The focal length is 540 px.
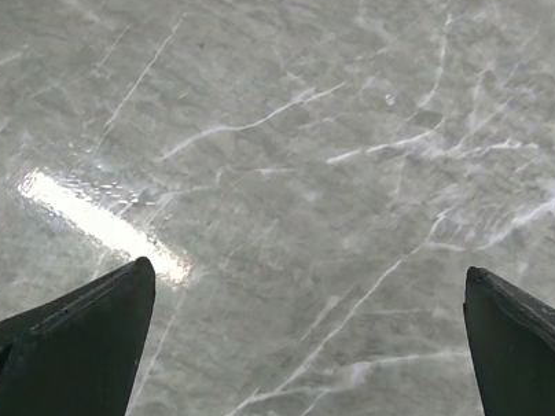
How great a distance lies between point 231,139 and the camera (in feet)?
1.078

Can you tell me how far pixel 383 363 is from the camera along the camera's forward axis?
0.321 m

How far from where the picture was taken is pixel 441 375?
328 millimetres

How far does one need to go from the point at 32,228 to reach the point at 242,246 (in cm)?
11.1

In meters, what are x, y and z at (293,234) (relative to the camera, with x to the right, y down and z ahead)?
(0.010, 0.016, 0.325)

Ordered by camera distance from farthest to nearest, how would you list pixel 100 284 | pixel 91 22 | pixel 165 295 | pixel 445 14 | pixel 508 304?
pixel 445 14
pixel 91 22
pixel 165 295
pixel 100 284
pixel 508 304

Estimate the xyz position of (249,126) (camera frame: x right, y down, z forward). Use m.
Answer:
(-0.017, -0.050, 0.333)

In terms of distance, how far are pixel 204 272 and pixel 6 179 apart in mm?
114

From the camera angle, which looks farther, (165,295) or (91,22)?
(91,22)

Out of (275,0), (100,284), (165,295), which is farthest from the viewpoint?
(275,0)

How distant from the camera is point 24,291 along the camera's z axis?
0.934 ft

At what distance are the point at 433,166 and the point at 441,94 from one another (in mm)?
56

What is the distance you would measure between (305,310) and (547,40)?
0.294 meters

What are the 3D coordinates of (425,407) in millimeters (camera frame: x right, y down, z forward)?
(91, 122, 321)

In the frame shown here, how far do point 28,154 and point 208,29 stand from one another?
0.129 meters

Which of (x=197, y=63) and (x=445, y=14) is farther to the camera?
(x=445, y=14)

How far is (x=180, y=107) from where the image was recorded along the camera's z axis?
325mm

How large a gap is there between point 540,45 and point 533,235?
0.156 m

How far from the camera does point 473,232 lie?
35.6cm

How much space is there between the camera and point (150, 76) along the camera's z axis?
0.325 metres

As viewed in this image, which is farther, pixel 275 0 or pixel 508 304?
pixel 275 0

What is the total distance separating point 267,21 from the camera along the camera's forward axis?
1.155ft

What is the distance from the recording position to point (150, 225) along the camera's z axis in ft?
1.005
